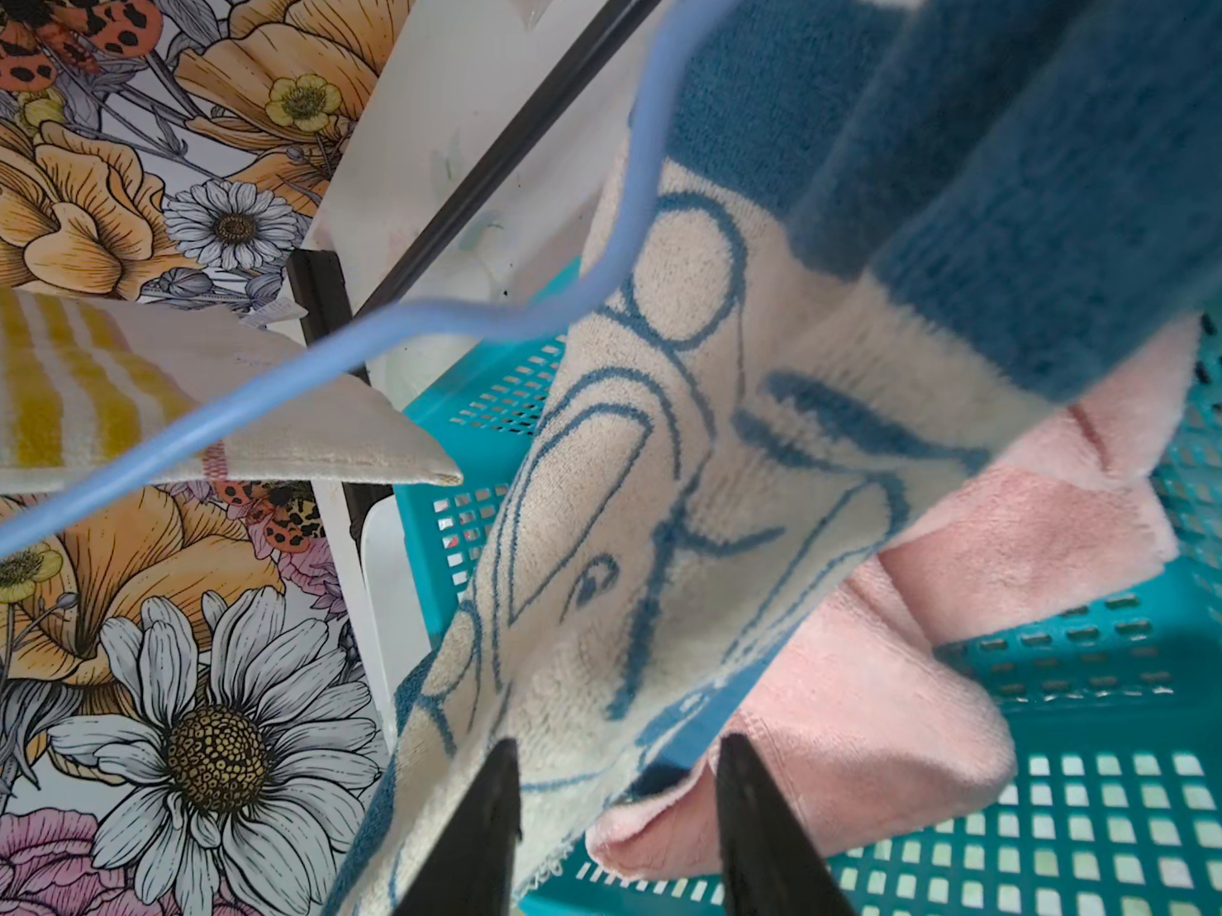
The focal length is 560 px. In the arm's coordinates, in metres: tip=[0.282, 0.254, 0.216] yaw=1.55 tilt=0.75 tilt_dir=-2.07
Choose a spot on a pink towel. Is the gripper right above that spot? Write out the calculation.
Pink towel: at (996, 543)
Where the gripper would land: (891, 526)
Offset right in the picture: about 0.037 m
Offset up in the picture: about 0.002 m
Picture right, in the arm's axes = (cos(yaw), sin(yaw)) = (cos(1.55), sin(1.55)) = (0.021, 1.000)
Picture up, in the arm's axes = (-sin(yaw), cos(yaw)) = (-1.000, 0.021)
Move = offset right * picture right + offset up * picture up = 0.037 * (0.021, 1.000) + 0.002 * (-1.000, 0.021) = (-0.001, 0.037) m
Goal = tip + move = (0.282, 0.254) + (-0.001, 0.037) = (0.281, 0.291) m
Distance to move = sqrt((-0.001)^2 + 0.037^2) = 0.037 m
Lined up (within 0.02 m)? 0.037 >= 0.02, so no
